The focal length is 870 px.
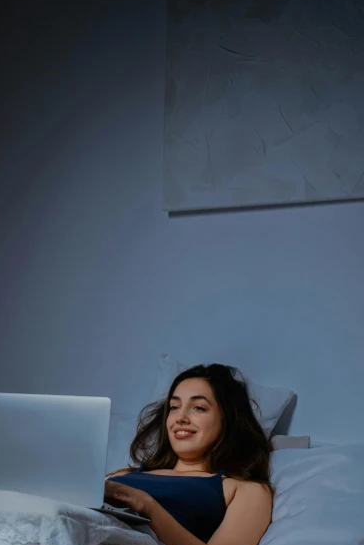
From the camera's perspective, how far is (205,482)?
2.13 m

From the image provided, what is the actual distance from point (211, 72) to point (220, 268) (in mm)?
614

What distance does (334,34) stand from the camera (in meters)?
2.55

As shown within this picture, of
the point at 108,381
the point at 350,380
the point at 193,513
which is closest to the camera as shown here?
the point at 193,513

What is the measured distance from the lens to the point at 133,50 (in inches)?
117

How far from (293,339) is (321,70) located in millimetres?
789

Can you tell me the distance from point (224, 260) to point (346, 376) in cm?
53

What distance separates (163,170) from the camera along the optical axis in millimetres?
2820

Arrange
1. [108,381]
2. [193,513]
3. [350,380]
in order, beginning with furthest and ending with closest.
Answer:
[108,381] → [350,380] → [193,513]

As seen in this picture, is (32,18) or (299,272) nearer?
(299,272)

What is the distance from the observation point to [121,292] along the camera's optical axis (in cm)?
290

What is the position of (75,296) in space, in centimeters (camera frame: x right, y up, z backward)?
(-37, -8, -300)

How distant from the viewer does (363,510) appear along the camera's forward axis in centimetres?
194

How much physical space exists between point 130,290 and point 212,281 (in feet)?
1.02

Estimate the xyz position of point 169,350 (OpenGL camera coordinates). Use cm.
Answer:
(-4, -25, -277)

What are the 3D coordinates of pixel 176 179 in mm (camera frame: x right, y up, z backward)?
(-17, 295, -2776)

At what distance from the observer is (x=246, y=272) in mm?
2662

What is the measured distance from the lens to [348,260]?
250 centimetres

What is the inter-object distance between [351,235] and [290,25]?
66cm

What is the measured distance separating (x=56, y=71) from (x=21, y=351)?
3.31 feet

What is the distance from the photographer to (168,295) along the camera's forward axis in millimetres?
2800

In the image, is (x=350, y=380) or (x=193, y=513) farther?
(x=350, y=380)

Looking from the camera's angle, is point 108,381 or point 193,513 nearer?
point 193,513
